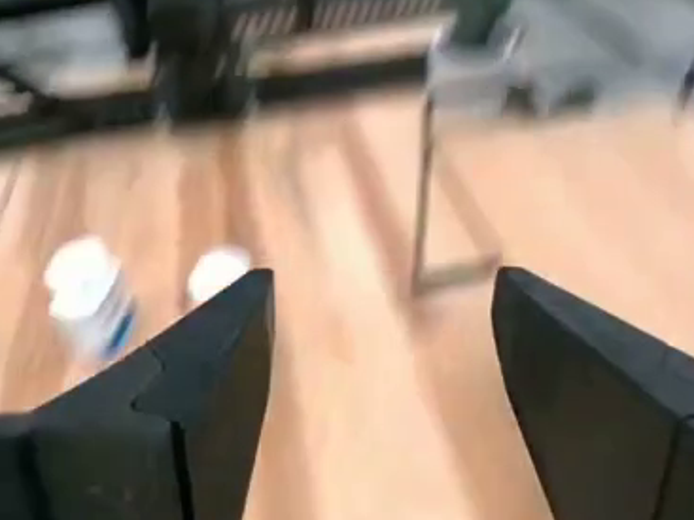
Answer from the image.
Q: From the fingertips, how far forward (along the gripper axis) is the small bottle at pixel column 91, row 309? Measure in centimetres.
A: 28.6
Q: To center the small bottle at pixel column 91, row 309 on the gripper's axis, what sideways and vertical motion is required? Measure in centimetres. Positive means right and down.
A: -18.0, 17.3
